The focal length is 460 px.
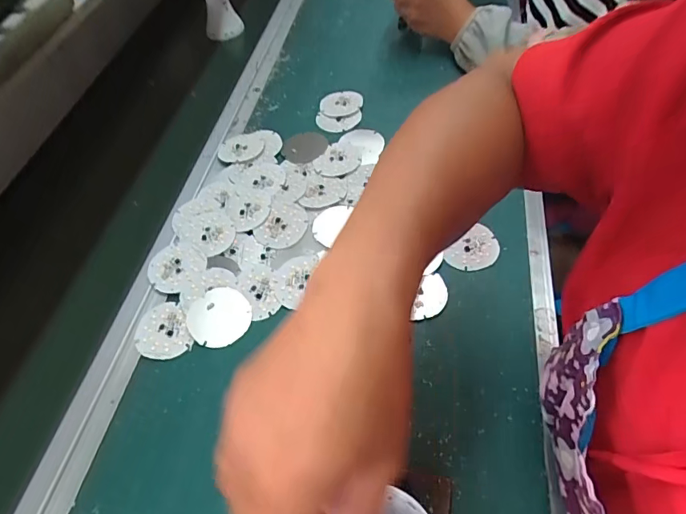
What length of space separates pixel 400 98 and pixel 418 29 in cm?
11.2

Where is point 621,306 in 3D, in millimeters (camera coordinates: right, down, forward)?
(145, 26, 238)

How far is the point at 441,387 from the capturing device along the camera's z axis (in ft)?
1.295

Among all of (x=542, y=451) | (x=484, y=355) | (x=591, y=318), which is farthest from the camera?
(x=484, y=355)

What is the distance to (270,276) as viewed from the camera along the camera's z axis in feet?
1.559

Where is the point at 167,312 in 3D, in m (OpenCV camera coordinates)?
(-0.177, 0.056, 0.459)

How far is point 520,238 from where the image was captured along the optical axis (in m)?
0.479

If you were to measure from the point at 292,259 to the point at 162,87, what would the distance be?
0.466 meters

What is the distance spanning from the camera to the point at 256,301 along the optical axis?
0.461 metres

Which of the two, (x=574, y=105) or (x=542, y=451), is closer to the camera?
(x=574, y=105)

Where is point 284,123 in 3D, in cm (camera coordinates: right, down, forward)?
(-8.4, -19.2, 65.8)

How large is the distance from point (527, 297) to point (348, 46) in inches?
22.56

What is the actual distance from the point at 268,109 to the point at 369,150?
0.192 m

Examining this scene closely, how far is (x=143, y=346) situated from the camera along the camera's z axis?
43.8cm

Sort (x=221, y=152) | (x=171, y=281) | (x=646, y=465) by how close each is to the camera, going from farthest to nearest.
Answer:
(x=221, y=152), (x=171, y=281), (x=646, y=465)

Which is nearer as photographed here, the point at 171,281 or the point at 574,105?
the point at 574,105

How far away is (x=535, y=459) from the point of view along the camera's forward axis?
357 mm

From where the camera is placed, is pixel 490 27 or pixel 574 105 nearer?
pixel 574 105

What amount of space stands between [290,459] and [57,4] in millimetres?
930

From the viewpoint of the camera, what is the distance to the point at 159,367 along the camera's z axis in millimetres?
427

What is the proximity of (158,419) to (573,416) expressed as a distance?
32.7 centimetres

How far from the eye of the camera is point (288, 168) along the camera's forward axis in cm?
57.5

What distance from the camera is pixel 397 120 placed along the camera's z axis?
2.307 ft
